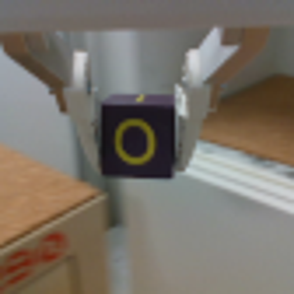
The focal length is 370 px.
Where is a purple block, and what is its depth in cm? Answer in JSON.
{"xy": [138, 131], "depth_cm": 20.2}
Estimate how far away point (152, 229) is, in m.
0.431
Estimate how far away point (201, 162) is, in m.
0.382
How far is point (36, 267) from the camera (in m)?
0.334
